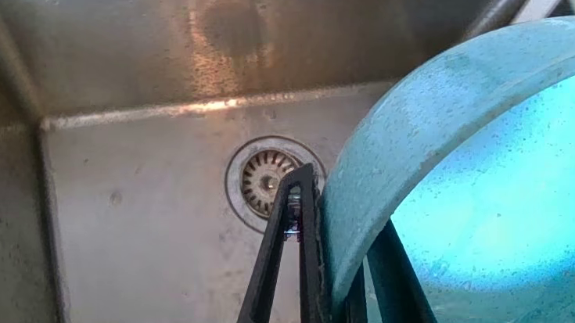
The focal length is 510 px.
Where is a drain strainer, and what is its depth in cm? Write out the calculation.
Position in the image: (271, 157)
Opposite edges: (231, 207), (302, 145)
Size in pixels = sqrt((302 - 231)**2 + (207 - 145)**2) = 94 px
True size ~ 10.9 cm
Distance = focal length * true size / size in pixels = 510 * 10.9 / 94 = 59.1 cm
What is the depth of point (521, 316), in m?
0.174
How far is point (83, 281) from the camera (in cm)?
49.9
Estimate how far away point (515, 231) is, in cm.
16.7
